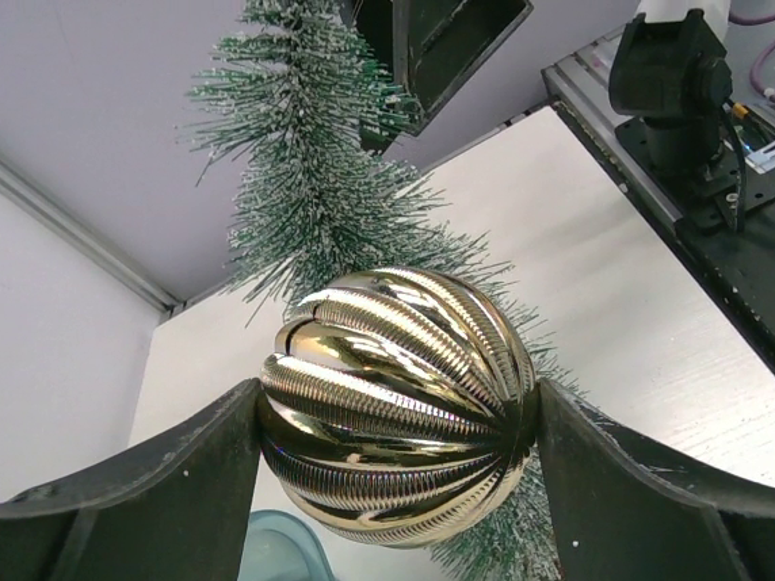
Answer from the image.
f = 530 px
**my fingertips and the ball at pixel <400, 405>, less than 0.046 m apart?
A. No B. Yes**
B

